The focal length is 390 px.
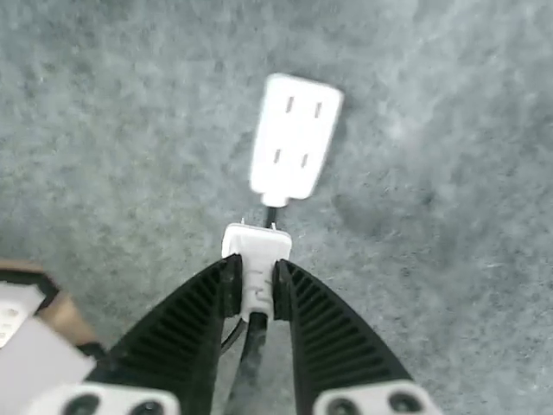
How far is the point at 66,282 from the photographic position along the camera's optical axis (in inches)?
8.26

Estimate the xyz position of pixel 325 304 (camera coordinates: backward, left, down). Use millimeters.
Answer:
(-109, -11, 27)

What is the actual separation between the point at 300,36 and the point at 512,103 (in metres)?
0.101

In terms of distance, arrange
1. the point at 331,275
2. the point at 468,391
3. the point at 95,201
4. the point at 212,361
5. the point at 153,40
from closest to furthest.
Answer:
the point at 212,361, the point at 153,40, the point at 95,201, the point at 331,275, the point at 468,391

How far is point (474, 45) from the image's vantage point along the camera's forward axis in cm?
16.8

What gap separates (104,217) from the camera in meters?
0.195

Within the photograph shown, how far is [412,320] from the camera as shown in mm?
229

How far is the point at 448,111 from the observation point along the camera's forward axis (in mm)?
179

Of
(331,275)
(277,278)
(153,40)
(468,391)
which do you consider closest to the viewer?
(277,278)

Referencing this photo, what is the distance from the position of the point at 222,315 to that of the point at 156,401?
41 millimetres

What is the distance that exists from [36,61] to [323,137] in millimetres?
126

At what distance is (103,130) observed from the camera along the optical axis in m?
0.178

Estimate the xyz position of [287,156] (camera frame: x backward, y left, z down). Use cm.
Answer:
(-16.8, -0.1, -2.2)

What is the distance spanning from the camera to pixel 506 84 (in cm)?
17.5

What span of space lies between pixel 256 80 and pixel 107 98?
0.216 feet

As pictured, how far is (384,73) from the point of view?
0.561 feet

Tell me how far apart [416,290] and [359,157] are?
87mm

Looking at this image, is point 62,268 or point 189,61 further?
point 62,268

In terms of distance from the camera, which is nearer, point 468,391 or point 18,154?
point 18,154

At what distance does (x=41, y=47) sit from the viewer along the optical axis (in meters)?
0.163

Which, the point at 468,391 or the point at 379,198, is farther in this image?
the point at 468,391

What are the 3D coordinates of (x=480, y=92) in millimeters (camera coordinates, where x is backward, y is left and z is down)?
(-176, -88, -52)

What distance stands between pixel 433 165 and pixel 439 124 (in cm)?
2.0
